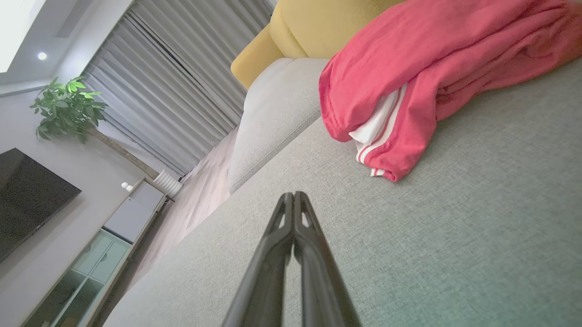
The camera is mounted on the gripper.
3D dist the leafy plant at x=68, y=106 to the point at x=172, y=67: 1.34 metres
the leafy plant at x=68, y=106 z-depth: 2.46 metres
camera depth of the point at x=444, y=27: 0.19 metres
the point at x=411, y=70 distance to camera: 0.19 metres
camera range to the point at x=56, y=258: 1.85 metres
camera depth of the point at x=107, y=124: 3.35 metres
nearer the camera, the point at x=163, y=220 or the point at x=172, y=67: The point at x=163, y=220
